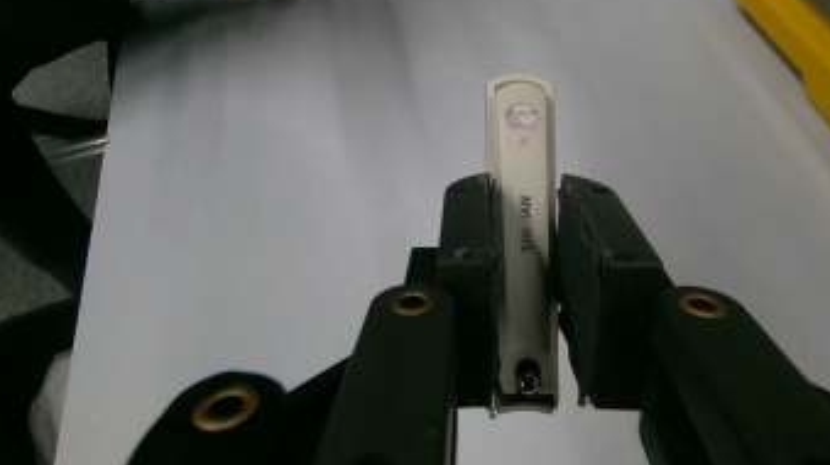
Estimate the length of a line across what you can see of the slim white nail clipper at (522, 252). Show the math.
Real size ≈ 5.7 cm
Edges: (520, 76), (524, 407)
Size in pixels = √((524 − 520)² + (407 − 76)²) = 331 px
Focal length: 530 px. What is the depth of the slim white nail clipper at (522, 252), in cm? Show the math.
Distance from the camera = focal length × real size ÷ size in pixels = 530 × 5.7 ÷ 331 = 9.1 cm
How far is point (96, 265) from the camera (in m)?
0.25
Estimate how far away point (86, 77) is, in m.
1.26
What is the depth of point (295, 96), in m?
0.30
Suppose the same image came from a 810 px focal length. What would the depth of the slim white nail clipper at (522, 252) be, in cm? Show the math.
Distance from the camera = focal length × real size ÷ size in pixels = 810 × 5.7 ÷ 331 = 13.9 cm
